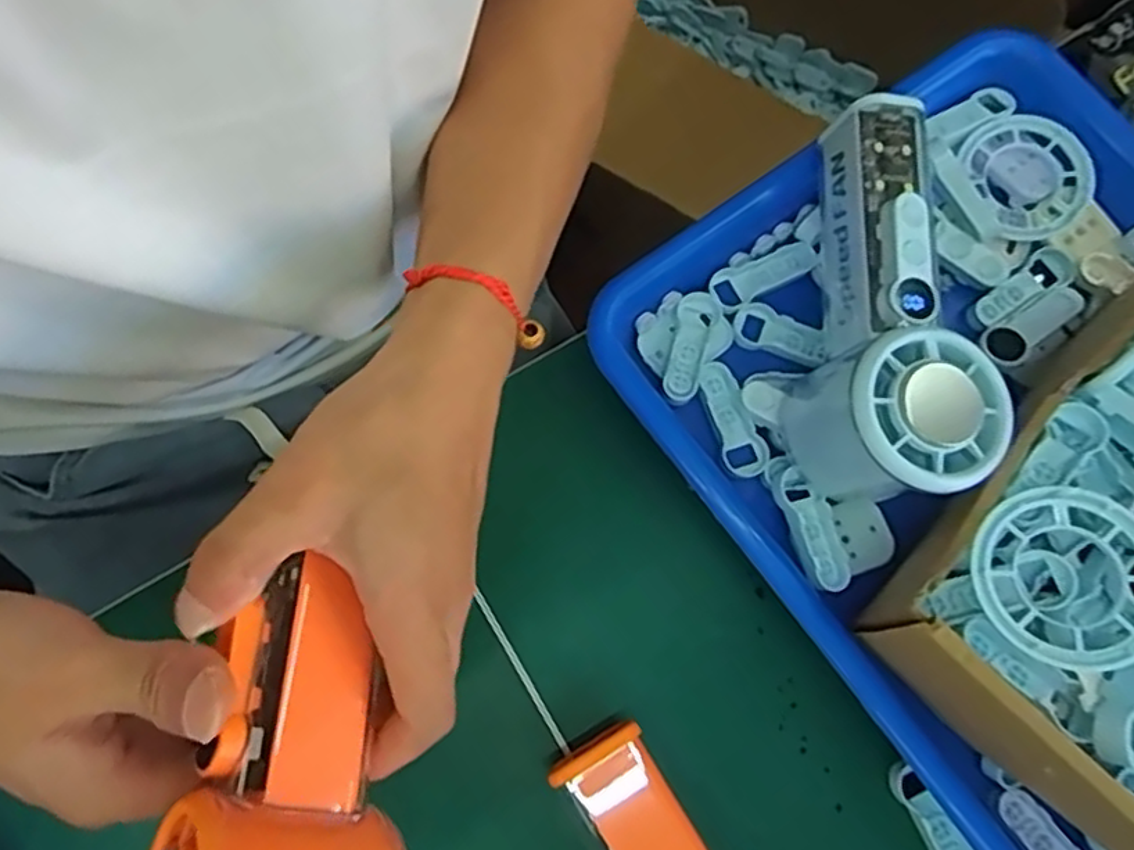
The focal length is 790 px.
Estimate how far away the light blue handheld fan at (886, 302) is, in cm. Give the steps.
Edge pixels: (850, 106), (966, 490)
Actual size ≈ 15.5 cm
Size in pixels = √((966 − 850)² + (490 − 106)²) = 401 px
Distance = focal length × actual size ÷ size in pixels = 790 × 15.5 ÷ 401 = 30.5 cm
